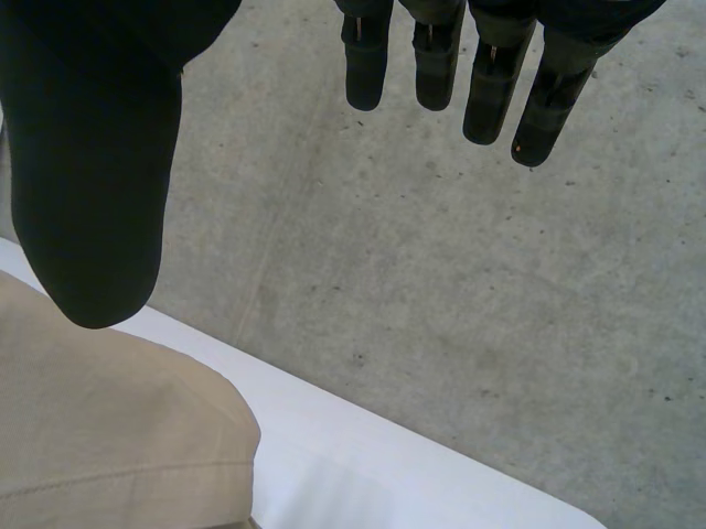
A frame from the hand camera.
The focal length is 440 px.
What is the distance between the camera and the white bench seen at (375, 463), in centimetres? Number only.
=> 61
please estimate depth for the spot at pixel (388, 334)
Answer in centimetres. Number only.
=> 69
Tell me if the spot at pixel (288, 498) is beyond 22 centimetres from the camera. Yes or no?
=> Yes
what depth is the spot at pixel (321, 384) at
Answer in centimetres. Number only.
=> 72
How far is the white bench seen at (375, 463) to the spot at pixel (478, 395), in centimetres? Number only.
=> 19
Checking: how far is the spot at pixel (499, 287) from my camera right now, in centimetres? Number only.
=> 65
